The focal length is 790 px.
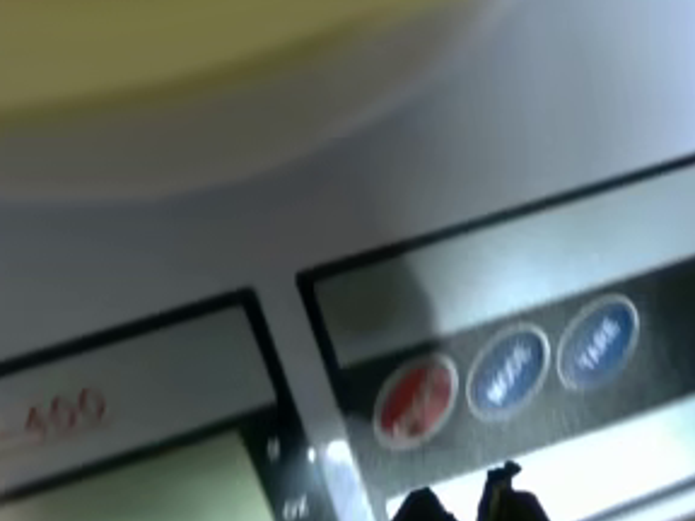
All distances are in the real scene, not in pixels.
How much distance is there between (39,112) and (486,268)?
0.191 feet

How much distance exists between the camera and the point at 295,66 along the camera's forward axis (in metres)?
0.096

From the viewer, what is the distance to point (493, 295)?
0.362 ft

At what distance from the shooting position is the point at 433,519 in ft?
0.278

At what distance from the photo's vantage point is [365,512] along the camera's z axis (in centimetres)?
11.7

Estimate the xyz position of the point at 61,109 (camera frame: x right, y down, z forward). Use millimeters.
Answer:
(-31, -17, 94)

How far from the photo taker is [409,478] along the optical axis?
4.59 inches

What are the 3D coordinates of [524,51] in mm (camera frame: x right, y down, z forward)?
(24, -28, 103)

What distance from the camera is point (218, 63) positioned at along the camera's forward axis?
94 millimetres

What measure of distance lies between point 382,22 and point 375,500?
2.67 inches

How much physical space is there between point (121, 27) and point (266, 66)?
0.018 meters

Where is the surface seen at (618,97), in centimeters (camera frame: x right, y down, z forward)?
(3.8, -2.3, 10.5)

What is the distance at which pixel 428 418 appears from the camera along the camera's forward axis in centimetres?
11.4

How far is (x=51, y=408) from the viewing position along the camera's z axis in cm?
10.9

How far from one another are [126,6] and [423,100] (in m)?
0.038

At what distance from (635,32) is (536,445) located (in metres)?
0.062

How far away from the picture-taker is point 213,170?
0.102 m
